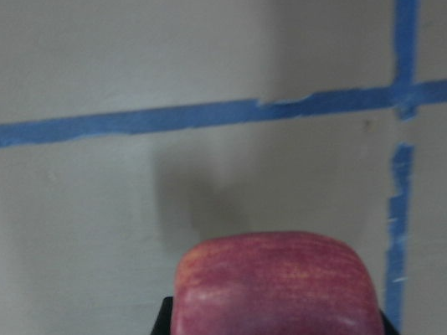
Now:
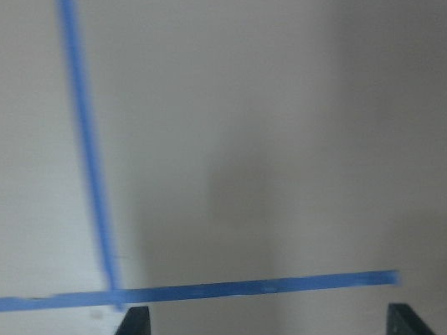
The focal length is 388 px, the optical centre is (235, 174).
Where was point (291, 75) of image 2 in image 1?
out of view
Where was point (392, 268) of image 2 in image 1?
out of view
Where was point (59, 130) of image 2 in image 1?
out of view
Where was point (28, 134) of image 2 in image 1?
out of view
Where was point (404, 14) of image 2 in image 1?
out of view
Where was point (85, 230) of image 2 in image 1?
out of view
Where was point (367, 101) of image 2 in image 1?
out of view
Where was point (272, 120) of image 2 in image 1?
out of view
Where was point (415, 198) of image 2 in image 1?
out of view
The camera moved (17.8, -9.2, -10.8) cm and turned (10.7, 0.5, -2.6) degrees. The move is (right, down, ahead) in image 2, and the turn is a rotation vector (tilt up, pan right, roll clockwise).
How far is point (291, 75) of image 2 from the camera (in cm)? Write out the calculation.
Match in image 1: out of view, so can't triangulate
Depth by eye ~ 24.4 cm
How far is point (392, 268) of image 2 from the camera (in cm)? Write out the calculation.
Match in image 1: out of view, so can't triangulate
Depth by eye ~ 26.6 cm
